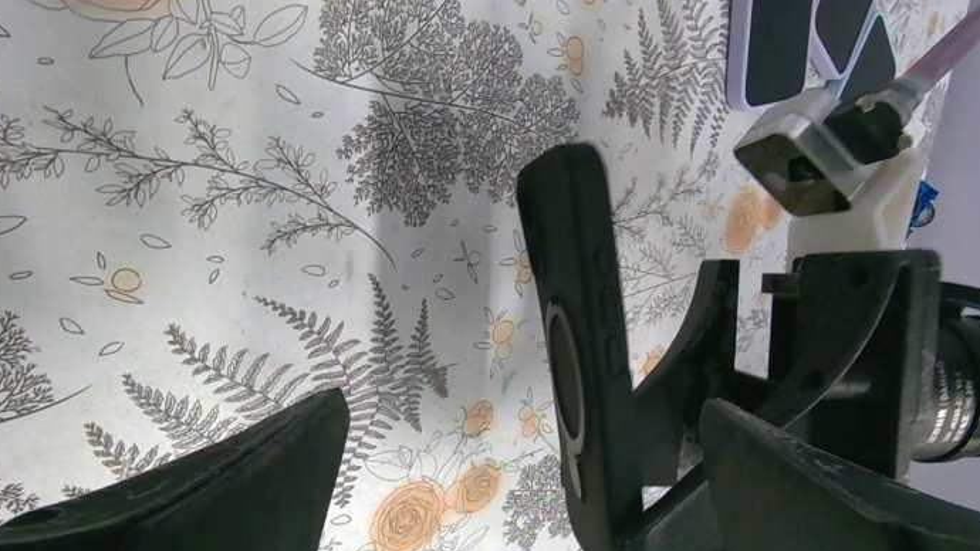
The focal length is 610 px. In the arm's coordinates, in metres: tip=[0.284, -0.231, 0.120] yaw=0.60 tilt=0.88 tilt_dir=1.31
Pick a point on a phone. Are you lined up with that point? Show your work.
Phone: pixel (764, 60)
Spot straight below the gripper: (317, 311)
Gap right in the image ≈ 0.277 m
Gap up in the image ≈ 0.102 m
Image right, in the arm's axes = (cos(yaw), sin(yaw)) = (cos(0.60), sin(0.60)) = (0.825, 0.565)
Image up, in the arm's axes = (-sin(yaw), cos(yaw)) = (-0.565, 0.825)
Move = gap right × image right + gap up × image up = 0.277 × (0.825, 0.565) + 0.102 × (-0.565, 0.825) = (0.171, 0.241) m
Goal = tip + move = (0.284, -0.231) + (0.171, 0.241) = (0.455, 0.010) m
Length of the move = √(0.171² + 0.241²) = 0.296 m
Lined up (within 0.02 m)? 0.296 ≥ 0.02, so no
